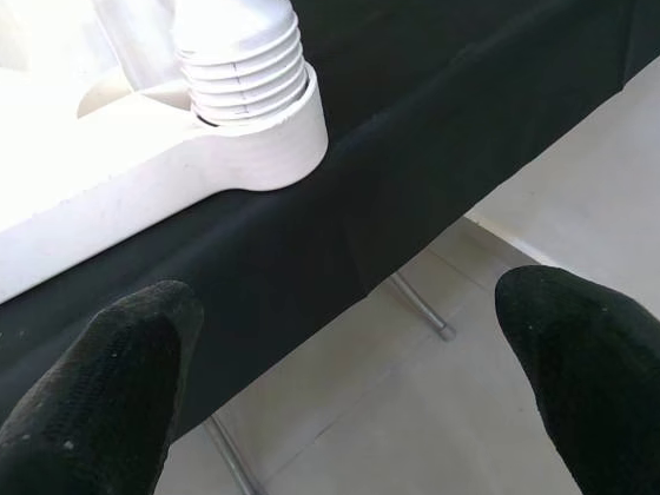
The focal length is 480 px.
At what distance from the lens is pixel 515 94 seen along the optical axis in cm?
32.4

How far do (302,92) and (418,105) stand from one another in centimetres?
8.6

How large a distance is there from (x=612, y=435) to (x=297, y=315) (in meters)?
0.25

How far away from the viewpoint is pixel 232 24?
0.619 ft

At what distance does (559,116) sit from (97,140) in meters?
0.33

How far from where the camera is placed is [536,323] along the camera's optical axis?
0.09 meters

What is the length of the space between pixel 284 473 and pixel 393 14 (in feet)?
2.50

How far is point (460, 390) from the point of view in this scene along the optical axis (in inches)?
33.83

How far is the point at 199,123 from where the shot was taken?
223 mm

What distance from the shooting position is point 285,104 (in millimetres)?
217

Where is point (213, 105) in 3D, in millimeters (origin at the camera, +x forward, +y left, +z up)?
(210, 51, 63)

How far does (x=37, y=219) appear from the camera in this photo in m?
0.22

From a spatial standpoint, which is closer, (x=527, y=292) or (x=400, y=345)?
(x=527, y=292)

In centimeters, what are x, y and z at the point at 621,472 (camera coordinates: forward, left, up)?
(6.8, -4.0, -3.1)

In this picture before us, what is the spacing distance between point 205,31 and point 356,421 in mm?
788

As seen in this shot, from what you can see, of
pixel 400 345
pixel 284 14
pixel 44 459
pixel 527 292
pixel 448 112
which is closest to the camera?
pixel 44 459

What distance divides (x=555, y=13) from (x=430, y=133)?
0.12 m

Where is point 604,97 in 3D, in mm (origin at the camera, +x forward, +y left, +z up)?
(395, -225, 123)

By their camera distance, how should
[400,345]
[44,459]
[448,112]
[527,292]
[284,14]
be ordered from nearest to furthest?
[44,459]
[527,292]
[284,14]
[448,112]
[400,345]

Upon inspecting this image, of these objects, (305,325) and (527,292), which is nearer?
(527,292)

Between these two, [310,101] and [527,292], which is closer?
[527,292]

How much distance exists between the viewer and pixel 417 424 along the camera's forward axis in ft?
2.77

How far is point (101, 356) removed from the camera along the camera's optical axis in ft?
0.22
